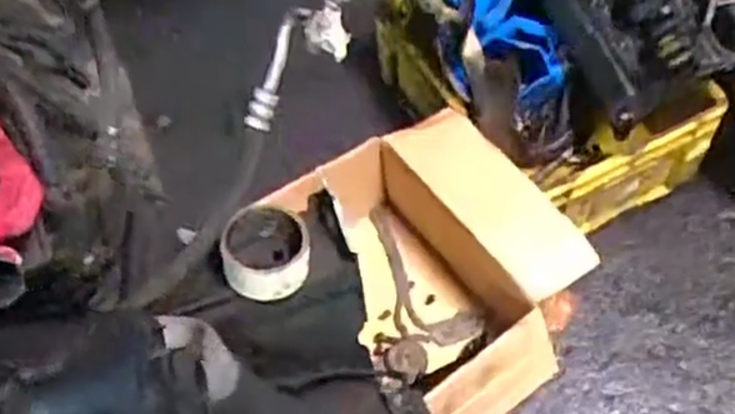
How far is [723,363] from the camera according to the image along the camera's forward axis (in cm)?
139.9

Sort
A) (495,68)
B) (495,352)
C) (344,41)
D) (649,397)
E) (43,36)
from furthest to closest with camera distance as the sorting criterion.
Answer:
(495,68)
(649,397)
(495,352)
(43,36)
(344,41)

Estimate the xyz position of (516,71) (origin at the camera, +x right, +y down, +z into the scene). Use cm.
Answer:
(27.4, -24.5, 156.5)

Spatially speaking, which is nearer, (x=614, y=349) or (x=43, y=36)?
(x=43, y=36)

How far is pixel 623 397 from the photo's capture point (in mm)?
1372

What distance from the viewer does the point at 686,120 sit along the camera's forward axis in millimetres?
1480

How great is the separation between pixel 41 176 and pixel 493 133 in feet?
3.579

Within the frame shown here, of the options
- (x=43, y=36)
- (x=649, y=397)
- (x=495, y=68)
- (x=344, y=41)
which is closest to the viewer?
(x=344, y=41)

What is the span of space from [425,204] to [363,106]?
259 millimetres

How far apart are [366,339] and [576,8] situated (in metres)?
0.777

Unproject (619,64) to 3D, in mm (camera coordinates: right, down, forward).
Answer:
(436, -246, 1470)

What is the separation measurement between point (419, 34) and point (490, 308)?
1.589 ft

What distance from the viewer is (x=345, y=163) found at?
1.415 metres

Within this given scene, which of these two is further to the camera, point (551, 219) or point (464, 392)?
point (551, 219)

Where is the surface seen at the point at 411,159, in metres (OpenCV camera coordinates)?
(0.072, -0.075, 1.376)

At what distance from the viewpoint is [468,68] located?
1511mm

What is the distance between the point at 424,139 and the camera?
1392mm

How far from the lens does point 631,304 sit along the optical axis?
147.4cm

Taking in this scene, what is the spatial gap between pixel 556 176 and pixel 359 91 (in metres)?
0.416

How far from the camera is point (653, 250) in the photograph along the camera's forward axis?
5.032ft

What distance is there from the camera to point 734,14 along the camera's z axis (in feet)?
4.708

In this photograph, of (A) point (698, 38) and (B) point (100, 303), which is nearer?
(B) point (100, 303)

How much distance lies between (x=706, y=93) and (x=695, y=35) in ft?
0.409
